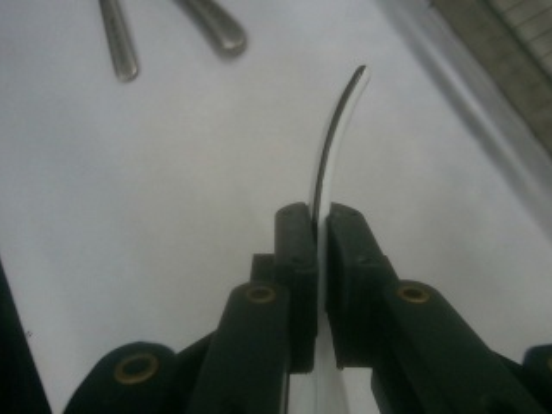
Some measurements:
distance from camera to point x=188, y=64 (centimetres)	20.6
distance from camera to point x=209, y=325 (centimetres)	17.6
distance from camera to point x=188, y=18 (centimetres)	21.2
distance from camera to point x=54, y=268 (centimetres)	19.0
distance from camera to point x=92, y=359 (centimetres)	17.9
